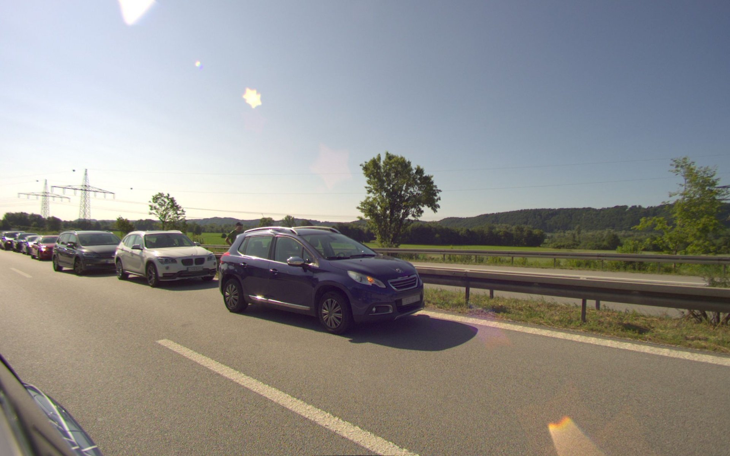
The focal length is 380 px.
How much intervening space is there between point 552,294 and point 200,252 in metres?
9.23

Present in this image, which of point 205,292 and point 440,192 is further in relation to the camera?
point 440,192

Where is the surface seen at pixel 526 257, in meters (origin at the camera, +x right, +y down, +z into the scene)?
(8.38, 1.50, 19.02)

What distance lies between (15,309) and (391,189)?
94.4 feet

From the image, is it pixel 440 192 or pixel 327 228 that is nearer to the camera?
pixel 327 228

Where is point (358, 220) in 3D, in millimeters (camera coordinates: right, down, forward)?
(-67, -504, 31249)

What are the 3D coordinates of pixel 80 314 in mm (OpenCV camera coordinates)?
(-5194, 1593, 7050)

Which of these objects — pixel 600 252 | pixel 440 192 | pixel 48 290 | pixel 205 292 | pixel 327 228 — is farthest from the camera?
pixel 440 192

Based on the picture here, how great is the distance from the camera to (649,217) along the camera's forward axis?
774 inches

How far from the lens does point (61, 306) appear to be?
796cm

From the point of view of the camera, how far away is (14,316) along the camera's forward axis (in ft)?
22.7

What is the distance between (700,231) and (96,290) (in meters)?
23.7

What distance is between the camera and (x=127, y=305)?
7.96 meters

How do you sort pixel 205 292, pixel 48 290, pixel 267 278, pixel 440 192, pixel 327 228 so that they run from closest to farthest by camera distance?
pixel 267 278
pixel 327 228
pixel 205 292
pixel 48 290
pixel 440 192

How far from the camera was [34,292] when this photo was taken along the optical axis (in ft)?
33.3

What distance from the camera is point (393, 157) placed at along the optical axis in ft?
104

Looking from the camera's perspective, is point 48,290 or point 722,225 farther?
point 722,225

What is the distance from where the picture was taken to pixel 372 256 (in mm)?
6207

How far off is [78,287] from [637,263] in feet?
75.0

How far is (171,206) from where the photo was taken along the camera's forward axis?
64492mm

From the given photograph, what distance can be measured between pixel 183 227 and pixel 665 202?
6402 centimetres

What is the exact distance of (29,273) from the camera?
1517cm

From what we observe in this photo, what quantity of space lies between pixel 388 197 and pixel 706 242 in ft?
63.5
